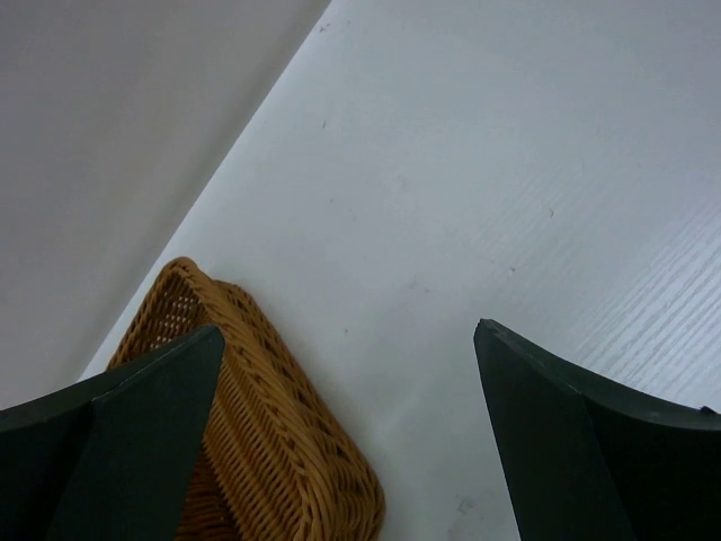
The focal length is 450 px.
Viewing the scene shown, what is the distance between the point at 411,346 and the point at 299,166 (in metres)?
0.227

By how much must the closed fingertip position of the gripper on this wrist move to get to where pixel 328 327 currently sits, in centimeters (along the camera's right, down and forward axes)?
(-2.0, 1.9, 17.6)

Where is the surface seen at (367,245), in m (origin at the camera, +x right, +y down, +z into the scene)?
(0.004, -0.021, 0.326)

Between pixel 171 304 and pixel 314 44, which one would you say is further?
pixel 314 44

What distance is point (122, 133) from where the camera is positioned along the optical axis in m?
0.496

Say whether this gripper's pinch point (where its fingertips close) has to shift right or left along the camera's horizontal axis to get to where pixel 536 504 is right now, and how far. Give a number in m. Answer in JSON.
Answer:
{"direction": "right", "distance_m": 0.044}

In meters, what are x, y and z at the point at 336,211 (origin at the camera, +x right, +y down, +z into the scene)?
(-0.021, -0.051, 0.362)

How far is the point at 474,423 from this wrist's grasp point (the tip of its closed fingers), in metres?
0.120

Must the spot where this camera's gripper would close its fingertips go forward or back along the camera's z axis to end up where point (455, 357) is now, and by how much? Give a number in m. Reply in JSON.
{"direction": "forward", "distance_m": 0.102}

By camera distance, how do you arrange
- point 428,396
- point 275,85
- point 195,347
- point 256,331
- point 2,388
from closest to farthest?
point 195,347 → point 428,396 → point 256,331 → point 275,85 → point 2,388

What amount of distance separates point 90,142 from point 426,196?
40.1cm

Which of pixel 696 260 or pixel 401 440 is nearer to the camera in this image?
pixel 696 260

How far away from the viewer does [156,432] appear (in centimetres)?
10.1

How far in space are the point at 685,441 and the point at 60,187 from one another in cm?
60.1

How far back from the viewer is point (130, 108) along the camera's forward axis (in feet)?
1.591

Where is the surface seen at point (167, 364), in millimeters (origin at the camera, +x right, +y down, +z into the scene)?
(-48, 22, 108)

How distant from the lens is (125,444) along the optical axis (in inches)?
3.50

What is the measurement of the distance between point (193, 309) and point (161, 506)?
0.337m

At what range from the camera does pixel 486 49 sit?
0.314 meters

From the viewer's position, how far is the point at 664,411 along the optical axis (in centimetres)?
7.1

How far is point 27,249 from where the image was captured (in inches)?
20.59

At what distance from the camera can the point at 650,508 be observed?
0.202ft

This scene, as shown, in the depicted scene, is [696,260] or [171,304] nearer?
[696,260]

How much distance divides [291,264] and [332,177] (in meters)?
0.082

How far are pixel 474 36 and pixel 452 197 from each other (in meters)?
0.134

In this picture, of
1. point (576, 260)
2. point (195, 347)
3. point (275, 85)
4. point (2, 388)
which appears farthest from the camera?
point (2, 388)

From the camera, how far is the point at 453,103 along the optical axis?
1.042 feet
